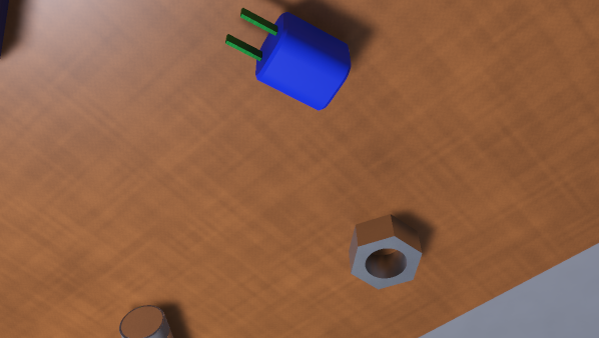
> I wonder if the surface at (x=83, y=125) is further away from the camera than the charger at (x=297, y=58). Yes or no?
Yes.
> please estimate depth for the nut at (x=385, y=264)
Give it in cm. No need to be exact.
35 cm.
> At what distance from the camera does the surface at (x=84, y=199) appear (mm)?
335 mm.
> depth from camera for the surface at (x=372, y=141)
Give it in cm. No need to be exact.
32 cm.
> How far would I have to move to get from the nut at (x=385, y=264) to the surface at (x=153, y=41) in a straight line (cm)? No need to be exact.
16 cm.
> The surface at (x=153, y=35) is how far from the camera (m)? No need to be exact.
0.28 m.
